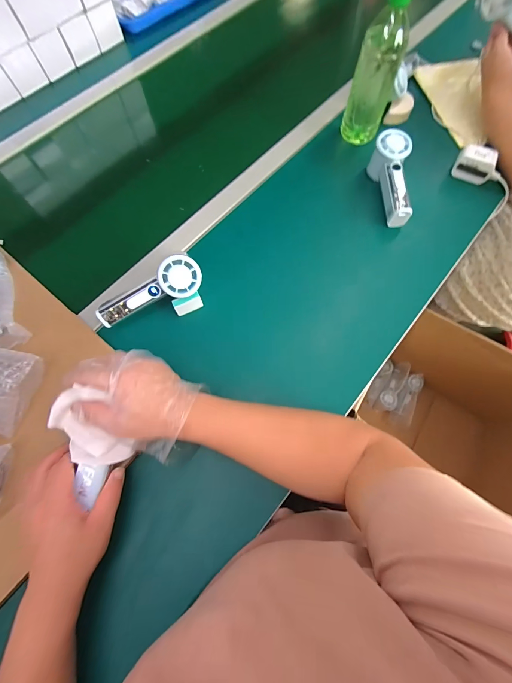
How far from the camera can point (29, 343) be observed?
410 mm

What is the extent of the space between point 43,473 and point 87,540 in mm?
84

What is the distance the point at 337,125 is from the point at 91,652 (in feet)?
2.780

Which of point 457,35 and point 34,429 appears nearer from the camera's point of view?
point 34,429

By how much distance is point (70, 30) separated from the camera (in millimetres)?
629

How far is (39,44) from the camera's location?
0.607 metres

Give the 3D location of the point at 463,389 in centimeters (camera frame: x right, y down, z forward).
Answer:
(67.5, 15.8, 96.0)

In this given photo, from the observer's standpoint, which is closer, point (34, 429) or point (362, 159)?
point (34, 429)

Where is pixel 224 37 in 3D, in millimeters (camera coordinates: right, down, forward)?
(-96, -922, 895)

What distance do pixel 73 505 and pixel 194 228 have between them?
0.419 metres

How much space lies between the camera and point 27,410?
1.231 feet

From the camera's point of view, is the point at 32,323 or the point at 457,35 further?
the point at 457,35

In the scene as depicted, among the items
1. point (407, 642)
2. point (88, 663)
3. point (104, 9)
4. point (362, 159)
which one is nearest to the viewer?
point (407, 642)

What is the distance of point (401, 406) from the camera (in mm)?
1021

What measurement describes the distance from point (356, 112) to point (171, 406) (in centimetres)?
57.4

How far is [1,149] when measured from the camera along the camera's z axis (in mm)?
604

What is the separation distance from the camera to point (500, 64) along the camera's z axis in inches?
19.88

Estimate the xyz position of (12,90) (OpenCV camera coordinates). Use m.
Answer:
(-0.507, -0.522, 0.614)

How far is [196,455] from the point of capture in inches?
14.64

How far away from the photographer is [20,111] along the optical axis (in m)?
0.648

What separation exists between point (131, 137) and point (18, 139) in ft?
1.041

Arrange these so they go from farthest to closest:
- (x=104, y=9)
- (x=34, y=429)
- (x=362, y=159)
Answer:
(x=104, y=9) → (x=362, y=159) → (x=34, y=429)

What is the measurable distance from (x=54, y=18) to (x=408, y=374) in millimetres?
1275
